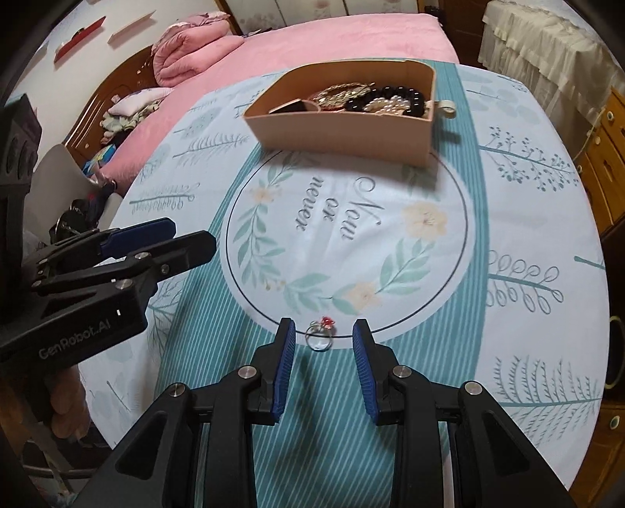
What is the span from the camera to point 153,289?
0.290 ft

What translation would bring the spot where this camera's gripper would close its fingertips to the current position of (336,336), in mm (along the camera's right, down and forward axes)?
(8, 5, 14)

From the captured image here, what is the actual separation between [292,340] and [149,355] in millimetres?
168

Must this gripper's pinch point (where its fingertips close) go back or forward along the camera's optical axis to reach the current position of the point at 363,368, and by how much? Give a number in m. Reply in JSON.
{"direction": "back", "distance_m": 0.034}

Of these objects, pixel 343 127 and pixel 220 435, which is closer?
pixel 220 435

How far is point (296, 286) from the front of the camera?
16.2 centimetres

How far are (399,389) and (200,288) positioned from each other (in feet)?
0.564

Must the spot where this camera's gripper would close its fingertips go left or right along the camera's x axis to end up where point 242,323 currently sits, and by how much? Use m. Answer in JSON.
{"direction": "left", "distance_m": 0.059}

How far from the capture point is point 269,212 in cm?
19.2

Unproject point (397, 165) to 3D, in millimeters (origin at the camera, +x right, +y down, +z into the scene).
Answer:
(62, -86, 179)

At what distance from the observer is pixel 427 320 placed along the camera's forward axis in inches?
5.20

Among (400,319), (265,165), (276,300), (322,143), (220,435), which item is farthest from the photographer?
(265,165)

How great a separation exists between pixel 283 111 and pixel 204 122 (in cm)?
20.5

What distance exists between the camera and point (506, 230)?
0.136 m

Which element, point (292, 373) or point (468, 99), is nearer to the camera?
point (292, 373)

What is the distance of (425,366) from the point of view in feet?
0.401

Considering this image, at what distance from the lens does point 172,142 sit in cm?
33.1

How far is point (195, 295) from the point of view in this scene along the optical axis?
182 mm

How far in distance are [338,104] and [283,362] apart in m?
0.236

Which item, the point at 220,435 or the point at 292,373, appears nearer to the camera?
the point at 220,435

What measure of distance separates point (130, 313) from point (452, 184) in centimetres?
21.2

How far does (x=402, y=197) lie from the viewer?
0.547 feet

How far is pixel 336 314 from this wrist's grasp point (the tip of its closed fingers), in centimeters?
2.2

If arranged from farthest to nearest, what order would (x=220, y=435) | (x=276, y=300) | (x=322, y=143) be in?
(x=322, y=143), (x=276, y=300), (x=220, y=435)

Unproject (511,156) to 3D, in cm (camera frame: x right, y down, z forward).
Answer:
(17.8, -10.6, 15.5)

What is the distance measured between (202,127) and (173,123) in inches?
26.50

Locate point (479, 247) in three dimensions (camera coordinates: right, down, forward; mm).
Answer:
(107, -15, 138)
